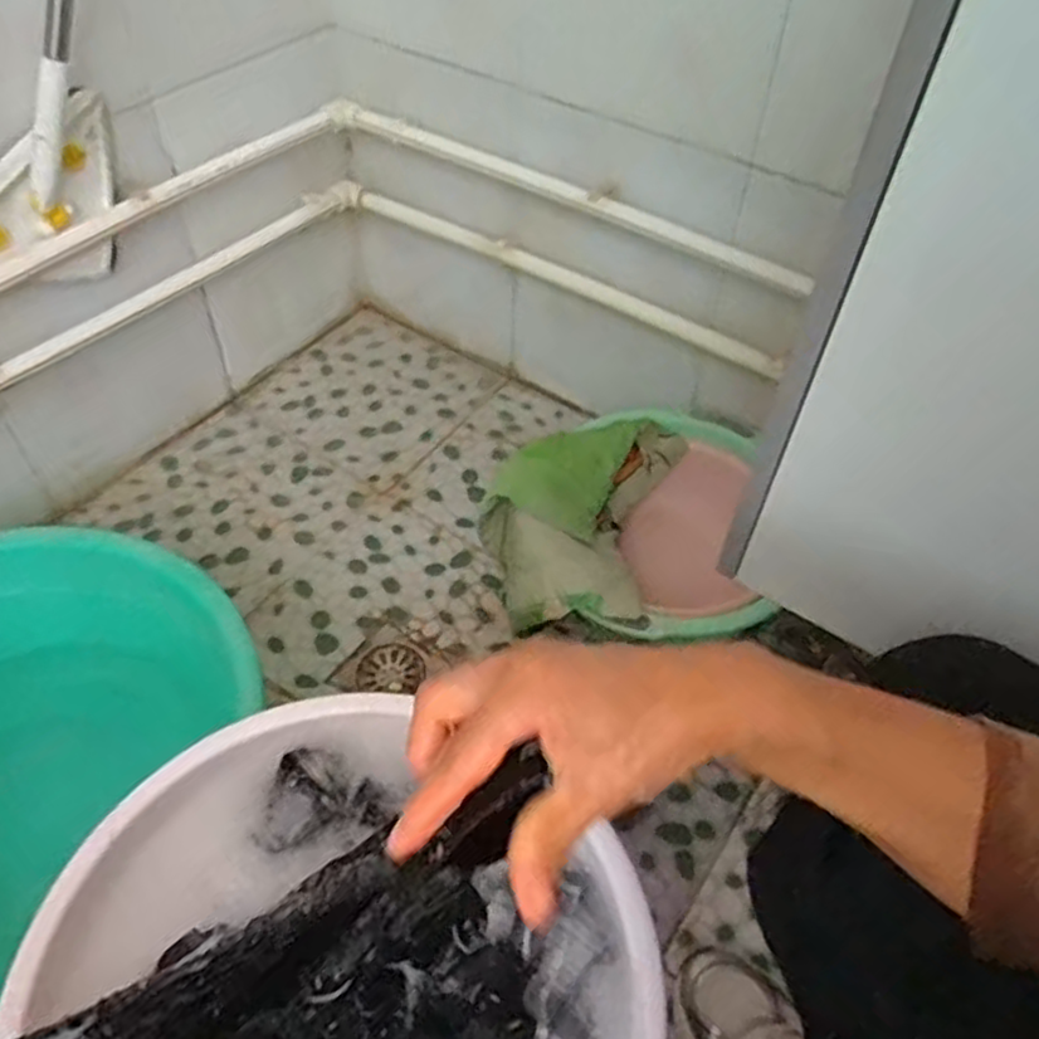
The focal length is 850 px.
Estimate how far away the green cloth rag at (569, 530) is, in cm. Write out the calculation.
Opposite edges: (593, 426), (593, 621)
True size ≈ 23.6 cm
Apparent size = 621 - 426 = 195 px
Distance = focal length × true size / apparent size = 850 × 23.6 / 195 = 102.9 cm
